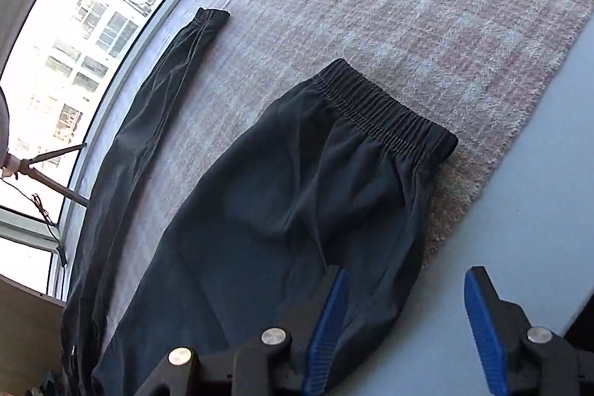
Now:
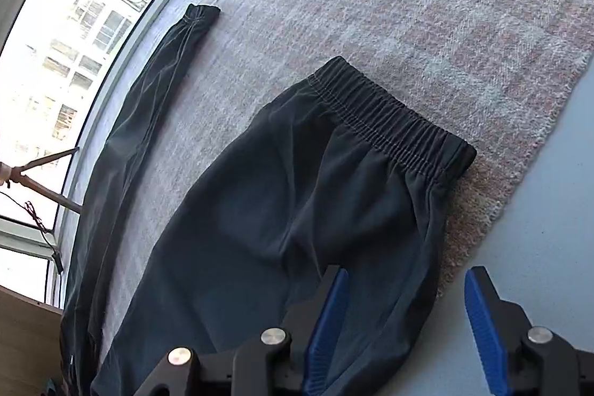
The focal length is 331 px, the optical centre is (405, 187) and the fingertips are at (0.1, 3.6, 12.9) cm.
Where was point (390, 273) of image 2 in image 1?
[380, 245]
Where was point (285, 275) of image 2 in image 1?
[288, 249]
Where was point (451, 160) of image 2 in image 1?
[435, 146]
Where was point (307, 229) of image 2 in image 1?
[309, 209]
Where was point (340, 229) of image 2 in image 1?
[338, 206]
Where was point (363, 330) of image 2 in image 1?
[356, 299]
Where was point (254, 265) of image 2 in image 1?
[260, 242]
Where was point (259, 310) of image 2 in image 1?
[263, 285]
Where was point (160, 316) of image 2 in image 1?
[167, 298]
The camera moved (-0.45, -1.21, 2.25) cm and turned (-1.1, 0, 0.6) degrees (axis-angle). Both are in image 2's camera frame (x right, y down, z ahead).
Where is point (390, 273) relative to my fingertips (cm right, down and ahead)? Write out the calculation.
In image 1: (380, 245)
Lens distortion: too large to triangulate
Depth by eye ≈ 14.6 cm
Right of the camera = (x - centre x) * depth / focal length = (390 - 405) * 14.6 / 331 = -0.7 cm
Down from the camera = (y - centre y) * depth / focal length = (273 - 187) * 14.6 / 331 = 3.8 cm
From the fingertips = (right, down, depth) - fingertips = (-0.7, 3.8, 14.6) - (0.1, 3.6, 12.9) = (-0.8, 0.2, 1.7) cm
Between the fingers? no
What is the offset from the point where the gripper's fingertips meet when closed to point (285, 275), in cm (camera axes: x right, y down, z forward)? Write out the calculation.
In image 1: (288, 249)
Lens distortion: small
Without the rotation = (288, 249) rotated by (1.1, 0, -0.6) degrees = (289, 244)
Disparity in y = 244 - 275 = -31 px
Pixels from centre = 244 - 187 = 57 px
Depth = (focal length * move down - pixels from centre * move ahead) / disparity = (331 * (-1.21) - 57 * 2.25) / (-31) = (-400.51 - 128.25) / (-31) = -528.76 / (-31) = 17.1 cm
Right of the camera ≈ -6.7 cm
Down from the camera ≈ 4.9 cm
From the fingertips = (right, down, depth) - fingertips = (-6.7, 4.9, 17.1) - (0.1, 3.6, 12.9) = (-6.8, 1.3, 4.2) cm
Between the fingers? no
